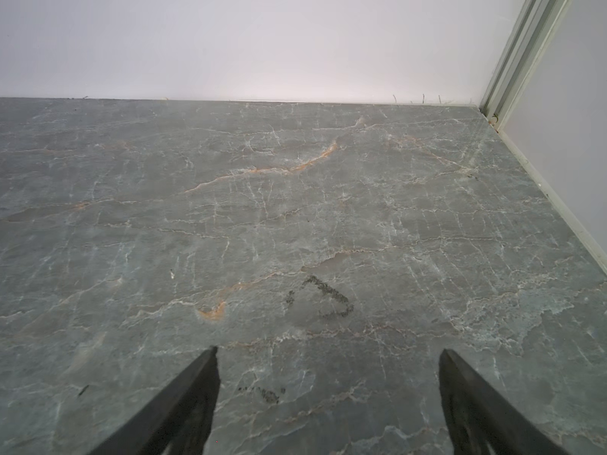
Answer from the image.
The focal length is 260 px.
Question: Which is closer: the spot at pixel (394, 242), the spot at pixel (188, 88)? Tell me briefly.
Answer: the spot at pixel (394, 242)

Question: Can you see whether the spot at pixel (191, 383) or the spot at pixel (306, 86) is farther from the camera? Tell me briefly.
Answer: The spot at pixel (306, 86).

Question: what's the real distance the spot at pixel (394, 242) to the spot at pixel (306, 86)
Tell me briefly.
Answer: Estimated: 0.287 metres.

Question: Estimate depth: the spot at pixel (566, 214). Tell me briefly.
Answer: Looks like 0.265 metres.

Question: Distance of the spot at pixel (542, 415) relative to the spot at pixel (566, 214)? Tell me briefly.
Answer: 0.240 metres or so.

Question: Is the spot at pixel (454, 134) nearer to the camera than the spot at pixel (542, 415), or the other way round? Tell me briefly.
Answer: The closer one is the spot at pixel (542, 415).

